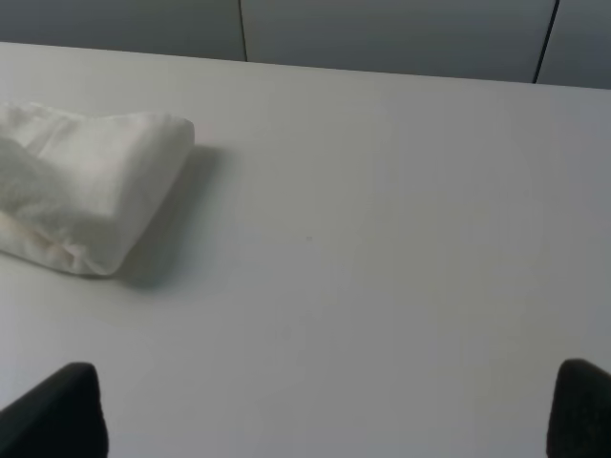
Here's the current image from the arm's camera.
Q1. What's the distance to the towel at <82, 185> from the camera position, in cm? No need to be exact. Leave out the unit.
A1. 47

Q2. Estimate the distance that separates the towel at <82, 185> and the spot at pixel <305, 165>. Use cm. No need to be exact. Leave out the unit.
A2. 20

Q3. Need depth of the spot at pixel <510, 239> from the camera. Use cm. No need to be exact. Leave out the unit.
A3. 48

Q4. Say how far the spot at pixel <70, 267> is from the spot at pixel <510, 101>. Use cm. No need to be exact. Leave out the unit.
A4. 45

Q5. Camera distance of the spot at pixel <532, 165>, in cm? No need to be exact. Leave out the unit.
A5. 54

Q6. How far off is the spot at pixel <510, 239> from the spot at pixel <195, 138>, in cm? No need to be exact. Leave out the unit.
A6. 31

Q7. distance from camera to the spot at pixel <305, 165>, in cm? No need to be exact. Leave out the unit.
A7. 54

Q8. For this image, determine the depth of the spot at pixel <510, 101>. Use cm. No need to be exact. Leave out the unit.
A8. 60

